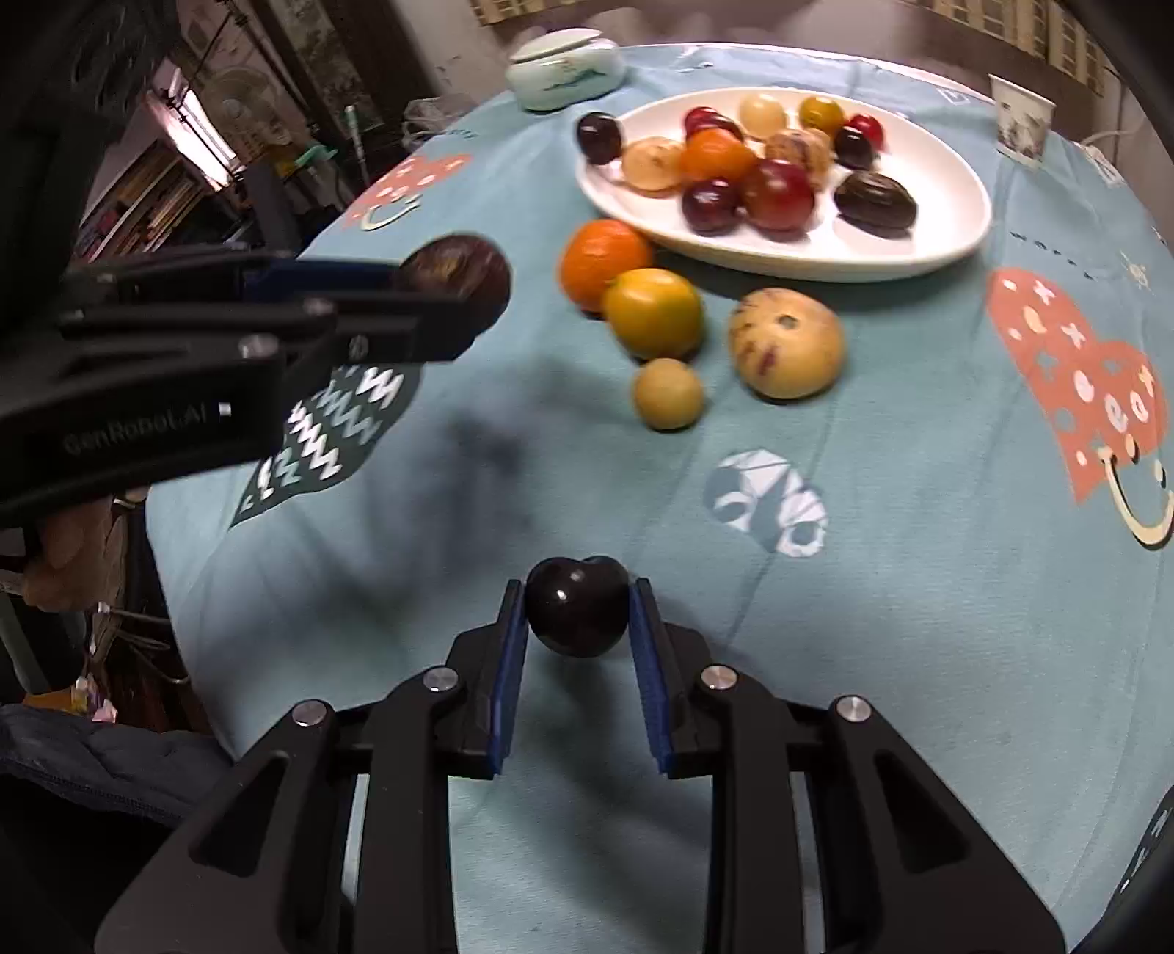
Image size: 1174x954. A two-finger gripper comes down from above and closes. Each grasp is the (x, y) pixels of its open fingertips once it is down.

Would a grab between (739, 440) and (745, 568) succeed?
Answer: No

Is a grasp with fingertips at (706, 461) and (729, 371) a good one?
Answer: No

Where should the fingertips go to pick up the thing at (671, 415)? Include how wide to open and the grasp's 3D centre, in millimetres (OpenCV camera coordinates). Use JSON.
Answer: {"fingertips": [[642, 343], [696, 482]], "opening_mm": 68, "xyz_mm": [33, -28, 168]}

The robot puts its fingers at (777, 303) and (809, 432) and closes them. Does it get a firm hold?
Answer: Yes

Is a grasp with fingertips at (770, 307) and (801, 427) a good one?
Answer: Yes

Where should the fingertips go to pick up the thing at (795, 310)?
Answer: [[701, 346], [864, 378]]

